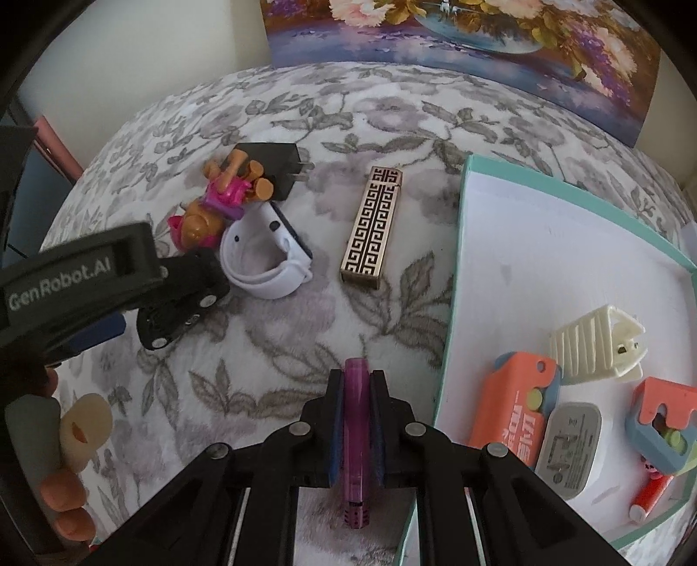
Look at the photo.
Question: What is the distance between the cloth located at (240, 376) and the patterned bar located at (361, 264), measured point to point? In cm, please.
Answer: 8.9 centimetres

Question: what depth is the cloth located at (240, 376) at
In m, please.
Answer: 0.135 metres

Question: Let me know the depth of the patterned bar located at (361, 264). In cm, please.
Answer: 13.3 centimetres

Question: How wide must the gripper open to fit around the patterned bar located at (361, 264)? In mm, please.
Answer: 20 millimetres

